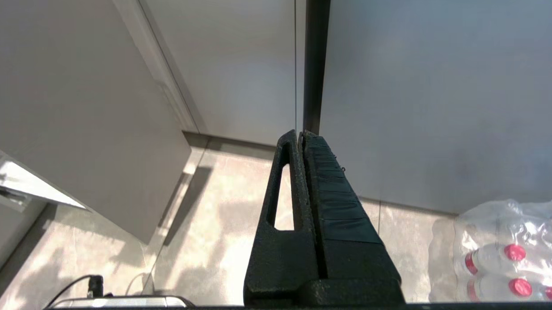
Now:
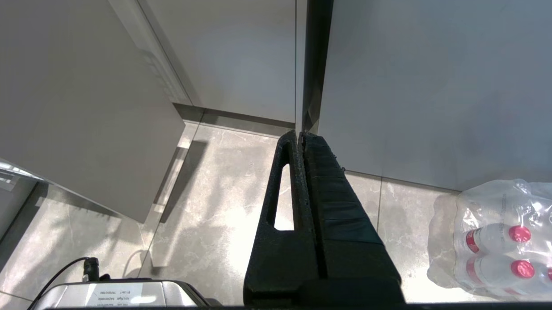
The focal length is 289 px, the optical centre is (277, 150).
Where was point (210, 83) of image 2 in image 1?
[216, 111]
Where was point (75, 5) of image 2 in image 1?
[103, 40]
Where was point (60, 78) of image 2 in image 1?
[84, 102]
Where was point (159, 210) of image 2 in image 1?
[163, 233]
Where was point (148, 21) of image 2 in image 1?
[162, 55]
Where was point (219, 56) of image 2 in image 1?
[225, 86]
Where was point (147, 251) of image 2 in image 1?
[149, 274]
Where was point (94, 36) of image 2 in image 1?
[116, 66]
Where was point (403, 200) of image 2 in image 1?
[402, 224]
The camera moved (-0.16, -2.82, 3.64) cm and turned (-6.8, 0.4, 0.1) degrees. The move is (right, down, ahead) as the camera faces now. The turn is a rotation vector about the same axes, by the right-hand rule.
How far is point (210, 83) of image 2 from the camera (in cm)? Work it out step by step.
Same point in image 1: (216, 111)
Lens distortion: small
With the camera's turn undone = (216, 111) rotated by (6.8, -0.4, -0.1) degrees = (212, 75)
Disparity in y = 75 - 83 = -8 px, too small to triangulate
Depth by eye ≈ 72.3 cm
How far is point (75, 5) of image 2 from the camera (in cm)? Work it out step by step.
Same point in image 1: (103, 40)
Lens distortion: small
With the camera's turn undone = (103, 40) rotated by (6.8, -0.4, -0.1) degrees = (90, -2)
Disparity in x = 90 - 75 = 15 px
Pixels from centre = 90 - 277 = -187 px
Depth = (focal length · move right - pixels from centre · move ahead) / disparity = (289 · (-0.16) - (-187) · 3.64) / 15 = (-46.24 - (-680.68)) / 15 = 634.44 / 15 = 42.3 cm
